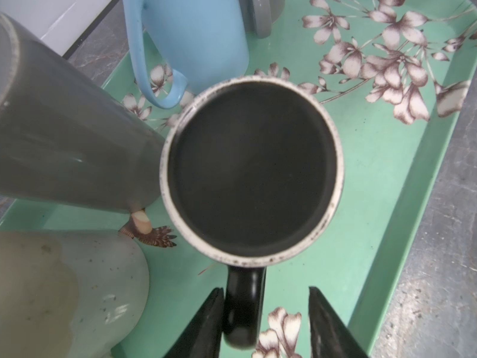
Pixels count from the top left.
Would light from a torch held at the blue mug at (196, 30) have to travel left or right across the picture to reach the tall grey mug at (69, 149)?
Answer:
left
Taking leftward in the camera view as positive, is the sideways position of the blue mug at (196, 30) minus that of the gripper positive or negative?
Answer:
positive
